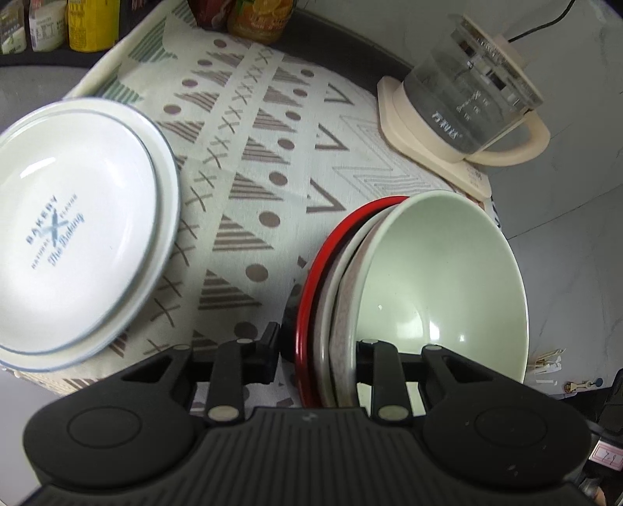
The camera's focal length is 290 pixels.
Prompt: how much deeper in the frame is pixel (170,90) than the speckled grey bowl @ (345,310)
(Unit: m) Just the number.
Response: 0.13

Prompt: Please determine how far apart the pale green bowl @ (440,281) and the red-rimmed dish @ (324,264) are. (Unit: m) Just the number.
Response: 0.11

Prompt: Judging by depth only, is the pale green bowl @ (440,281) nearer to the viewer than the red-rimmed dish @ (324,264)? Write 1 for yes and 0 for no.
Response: 0

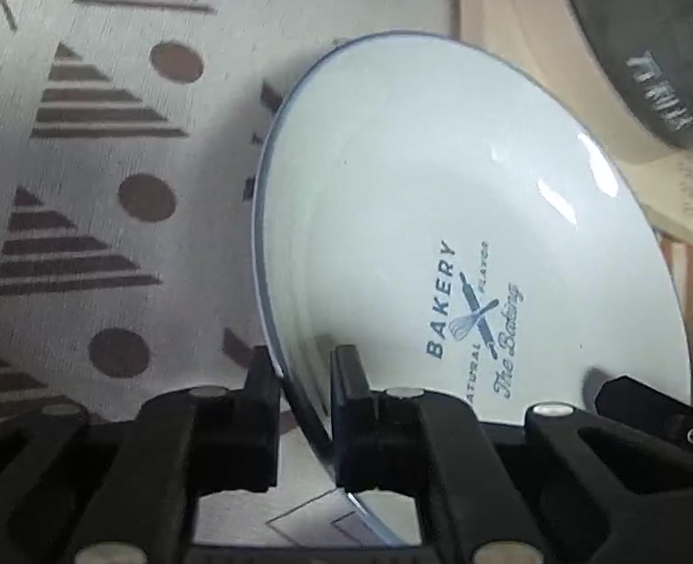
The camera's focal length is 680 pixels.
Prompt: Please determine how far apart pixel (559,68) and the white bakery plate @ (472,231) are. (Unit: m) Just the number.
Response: 0.09

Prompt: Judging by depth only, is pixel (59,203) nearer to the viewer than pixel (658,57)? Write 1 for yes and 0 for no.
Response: 1

